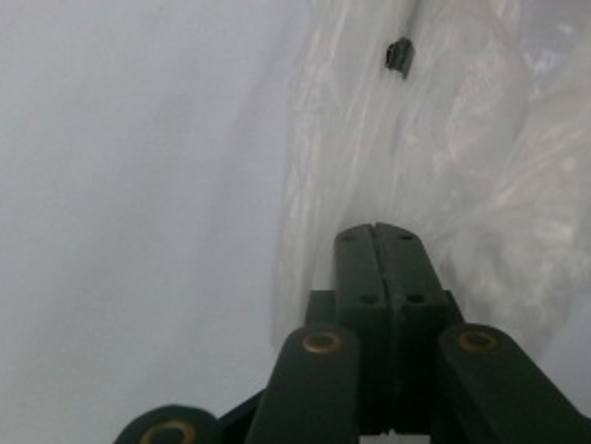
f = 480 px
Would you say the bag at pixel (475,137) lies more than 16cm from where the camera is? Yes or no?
no
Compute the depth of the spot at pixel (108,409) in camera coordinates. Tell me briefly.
Depth: 12.4cm.
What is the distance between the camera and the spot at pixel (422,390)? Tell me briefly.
It's about 7.7cm away.
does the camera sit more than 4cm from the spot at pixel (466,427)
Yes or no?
yes
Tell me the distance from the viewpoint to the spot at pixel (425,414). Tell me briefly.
Approximately 7.6cm.
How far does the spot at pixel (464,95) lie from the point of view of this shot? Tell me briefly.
The depth is 12.4cm.
